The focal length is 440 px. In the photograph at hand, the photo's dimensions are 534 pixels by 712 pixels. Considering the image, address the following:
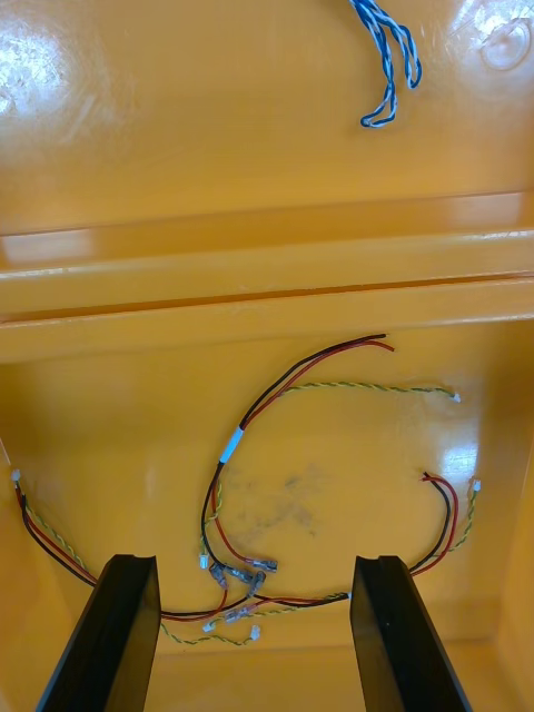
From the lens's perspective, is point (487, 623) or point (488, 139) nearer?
point (488, 139)

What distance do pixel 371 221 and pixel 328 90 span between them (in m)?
0.058

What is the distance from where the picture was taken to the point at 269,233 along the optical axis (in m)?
0.162

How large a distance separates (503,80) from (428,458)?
0.608 feet

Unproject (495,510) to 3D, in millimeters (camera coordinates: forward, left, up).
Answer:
(265, -145, -94)

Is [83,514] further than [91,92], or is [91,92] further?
[83,514]

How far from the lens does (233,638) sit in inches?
12.26

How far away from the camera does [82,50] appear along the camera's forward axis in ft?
0.557

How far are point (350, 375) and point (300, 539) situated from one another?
0.379ft

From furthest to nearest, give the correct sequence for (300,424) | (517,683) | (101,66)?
(517,683), (300,424), (101,66)

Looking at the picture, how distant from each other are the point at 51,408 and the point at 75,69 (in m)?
0.161

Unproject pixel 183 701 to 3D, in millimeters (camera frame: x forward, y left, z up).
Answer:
(296, 51, -236)

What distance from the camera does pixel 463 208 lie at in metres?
0.181

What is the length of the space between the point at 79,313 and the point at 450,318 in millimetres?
125

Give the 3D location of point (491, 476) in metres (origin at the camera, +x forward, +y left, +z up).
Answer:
(0.255, -0.137, -0.071)

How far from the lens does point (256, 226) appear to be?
0.176 meters

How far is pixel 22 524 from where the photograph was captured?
0.262 m

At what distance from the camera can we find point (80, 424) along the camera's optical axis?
24.0 cm

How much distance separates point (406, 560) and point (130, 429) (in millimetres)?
194

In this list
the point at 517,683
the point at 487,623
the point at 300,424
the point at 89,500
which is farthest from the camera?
the point at 487,623

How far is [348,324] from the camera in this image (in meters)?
0.148

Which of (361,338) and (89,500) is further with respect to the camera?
(89,500)

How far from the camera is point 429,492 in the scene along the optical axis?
259mm
